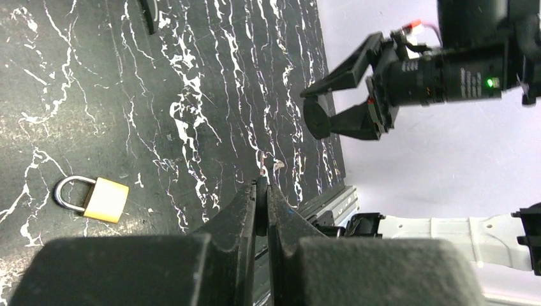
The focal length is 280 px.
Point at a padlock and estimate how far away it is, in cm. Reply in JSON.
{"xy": [108, 194], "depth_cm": 25.4}
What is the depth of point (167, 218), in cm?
31.6
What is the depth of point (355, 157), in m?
0.787
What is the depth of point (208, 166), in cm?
37.3
